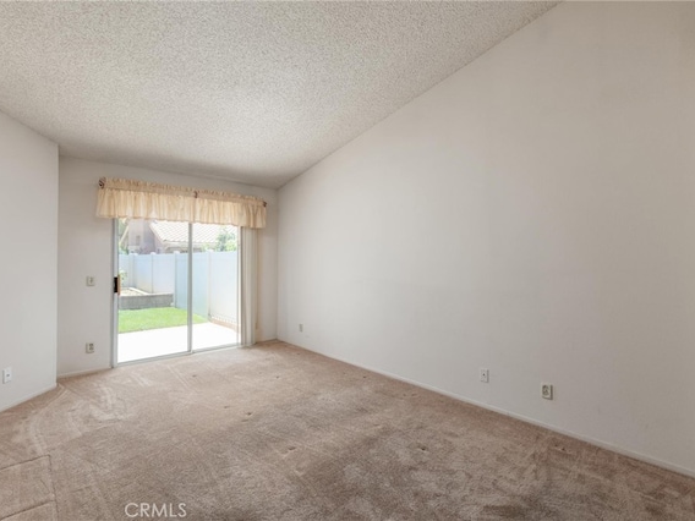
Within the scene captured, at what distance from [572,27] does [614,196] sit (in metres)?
1.31

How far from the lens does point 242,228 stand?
5.14 metres

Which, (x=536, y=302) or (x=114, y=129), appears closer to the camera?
(x=536, y=302)

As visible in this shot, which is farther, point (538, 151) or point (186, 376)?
point (186, 376)

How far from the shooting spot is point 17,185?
9.73 ft

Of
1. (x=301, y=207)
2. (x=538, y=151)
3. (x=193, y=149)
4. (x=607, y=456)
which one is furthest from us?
(x=301, y=207)

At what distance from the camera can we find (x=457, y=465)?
7.03 ft

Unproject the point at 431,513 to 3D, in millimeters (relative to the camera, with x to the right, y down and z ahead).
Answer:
(424, 1283, 1734)

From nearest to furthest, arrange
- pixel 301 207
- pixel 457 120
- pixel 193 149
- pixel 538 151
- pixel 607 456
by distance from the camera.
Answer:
pixel 607 456 < pixel 538 151 < pixel 457 120 < pixel 193 149 < pixel 301 207

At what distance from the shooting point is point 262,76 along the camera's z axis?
9.28 feet

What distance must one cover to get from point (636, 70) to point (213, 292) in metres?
5.06

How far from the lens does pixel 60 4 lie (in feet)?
6.34

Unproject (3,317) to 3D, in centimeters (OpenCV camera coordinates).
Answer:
(-293, 48, 286)

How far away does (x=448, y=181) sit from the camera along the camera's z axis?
3.27 meters

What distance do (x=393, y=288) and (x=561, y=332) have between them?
64.7 inches

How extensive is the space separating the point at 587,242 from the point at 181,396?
3641 millimetres

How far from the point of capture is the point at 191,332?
470 centimetres

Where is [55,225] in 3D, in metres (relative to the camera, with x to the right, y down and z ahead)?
(-2.91, -0.35, 3.36)

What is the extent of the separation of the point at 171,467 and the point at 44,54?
9.31ft

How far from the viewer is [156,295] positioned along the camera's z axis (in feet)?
14.7

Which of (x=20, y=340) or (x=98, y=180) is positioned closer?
(x=20, y=340)

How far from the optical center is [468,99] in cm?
314

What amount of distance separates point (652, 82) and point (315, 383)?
362 centimetres
